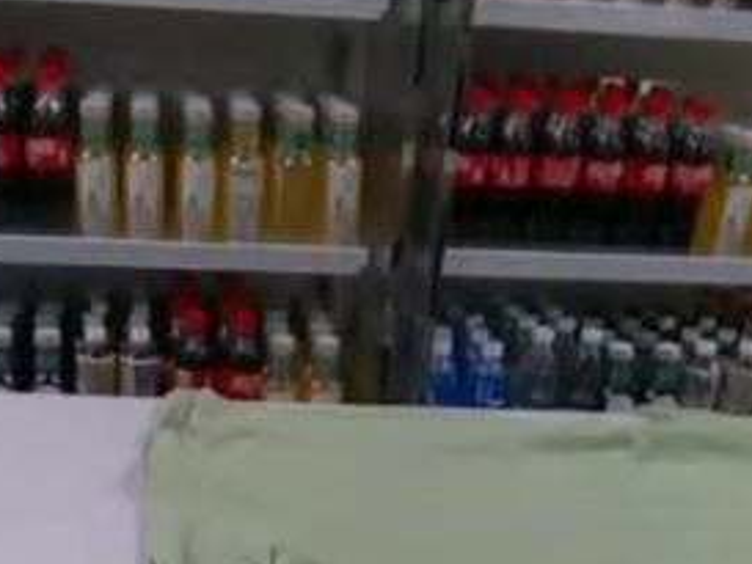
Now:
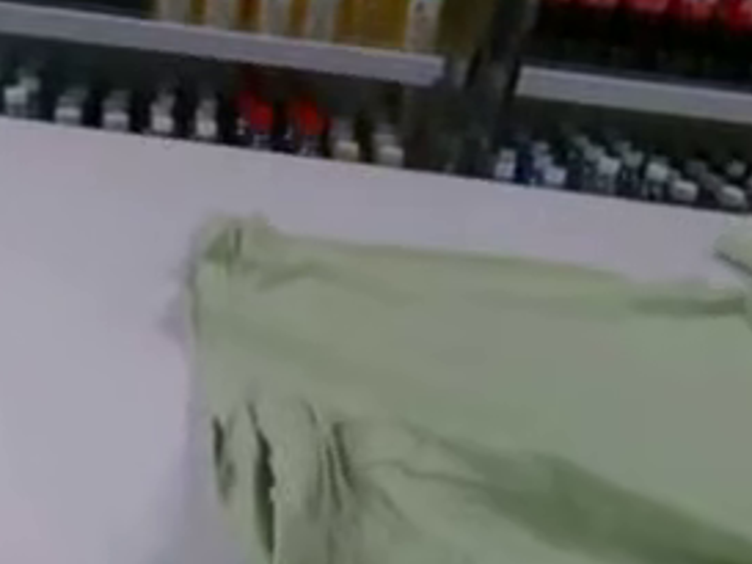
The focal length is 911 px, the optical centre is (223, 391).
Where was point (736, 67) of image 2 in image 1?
[649, 232]
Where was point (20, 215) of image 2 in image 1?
out of view
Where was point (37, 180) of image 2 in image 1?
out of view
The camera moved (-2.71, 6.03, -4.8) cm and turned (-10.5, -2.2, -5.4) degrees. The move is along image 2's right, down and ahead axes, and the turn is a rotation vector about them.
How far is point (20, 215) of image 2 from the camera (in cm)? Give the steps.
Match in image 1: out of view, so can't triangulate
Estimated depth ≈ 46.4 cm
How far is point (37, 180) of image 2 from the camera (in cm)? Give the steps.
Match in image 1: out of view, so can't triangulate
Estimated depth ≈ 50.9 cm
